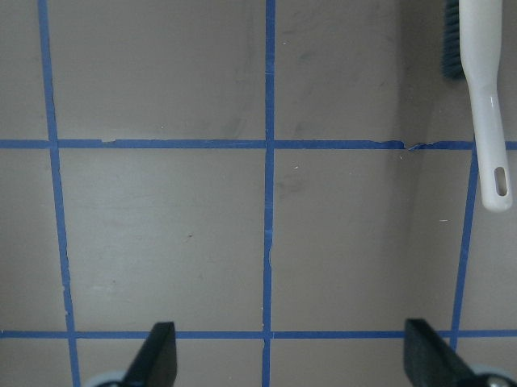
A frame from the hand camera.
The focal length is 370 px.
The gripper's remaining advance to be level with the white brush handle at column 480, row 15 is 0.209 m.
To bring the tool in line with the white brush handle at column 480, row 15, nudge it right.
